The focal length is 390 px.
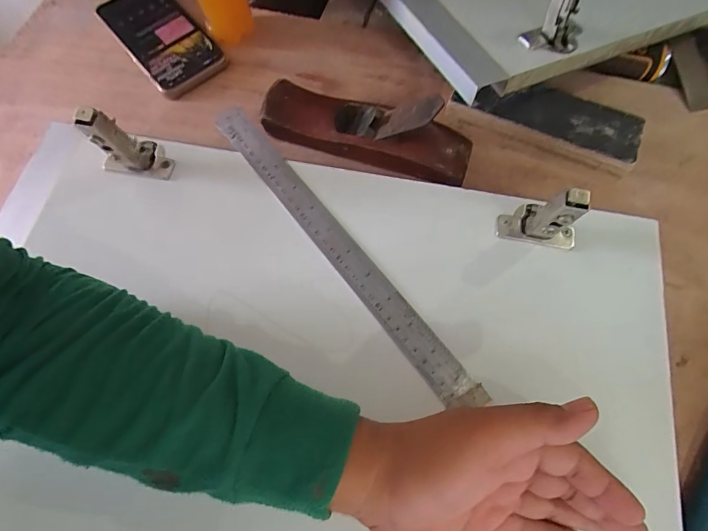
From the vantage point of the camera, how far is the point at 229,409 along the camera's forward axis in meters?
0.214

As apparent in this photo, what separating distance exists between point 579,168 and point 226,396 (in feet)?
1.184

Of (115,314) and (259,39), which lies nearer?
(115,314)

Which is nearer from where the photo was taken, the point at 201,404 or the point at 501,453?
the point at 501,453

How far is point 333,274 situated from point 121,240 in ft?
0.599

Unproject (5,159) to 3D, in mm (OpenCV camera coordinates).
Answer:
(-339, -103, 384)

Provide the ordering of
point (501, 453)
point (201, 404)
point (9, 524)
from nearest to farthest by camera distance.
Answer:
point (501, 453) < point (201, 404) < point (9, 524)

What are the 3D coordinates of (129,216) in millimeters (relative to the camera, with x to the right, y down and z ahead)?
(-193, -42, 339)

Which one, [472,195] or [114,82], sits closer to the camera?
[472,195]

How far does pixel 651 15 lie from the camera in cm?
36.3

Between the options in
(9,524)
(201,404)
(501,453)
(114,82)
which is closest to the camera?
(501,453)

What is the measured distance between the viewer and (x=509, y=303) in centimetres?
30.2

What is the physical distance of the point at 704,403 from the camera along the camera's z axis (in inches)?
11.61

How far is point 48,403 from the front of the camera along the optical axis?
0.211 metres

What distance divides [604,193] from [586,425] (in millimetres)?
244

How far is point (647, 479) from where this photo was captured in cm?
26.3

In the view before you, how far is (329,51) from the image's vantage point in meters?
0.434

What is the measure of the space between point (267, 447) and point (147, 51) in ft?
1.353

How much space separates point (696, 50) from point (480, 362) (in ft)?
1.385

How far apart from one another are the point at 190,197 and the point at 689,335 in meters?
0.423

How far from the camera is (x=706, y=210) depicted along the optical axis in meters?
0.355

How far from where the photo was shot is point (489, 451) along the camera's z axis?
190mm

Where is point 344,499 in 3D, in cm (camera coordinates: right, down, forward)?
(-0.5, 12.4, 21.0)
